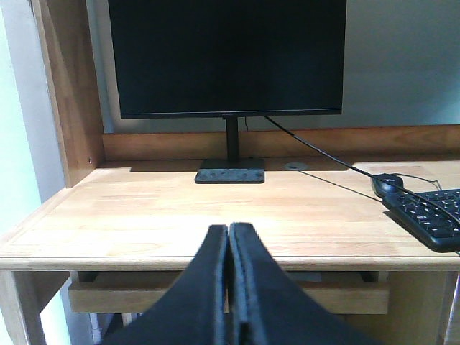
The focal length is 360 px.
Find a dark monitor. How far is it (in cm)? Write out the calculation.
Pixel: (226, 58)
Edge pixels: (117, 91), (342, 91)
Size in pixels = 342 - 117 = 225 px
True size ~ 52.7 cm
Depth = focal length * true size / size in pixels = 360 * 52.7 / 225 = 84.3 cm
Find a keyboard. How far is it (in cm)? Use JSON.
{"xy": [431, 216], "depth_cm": 59.5}
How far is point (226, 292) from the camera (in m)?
0.090
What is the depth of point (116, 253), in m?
0.581
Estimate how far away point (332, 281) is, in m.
0.583
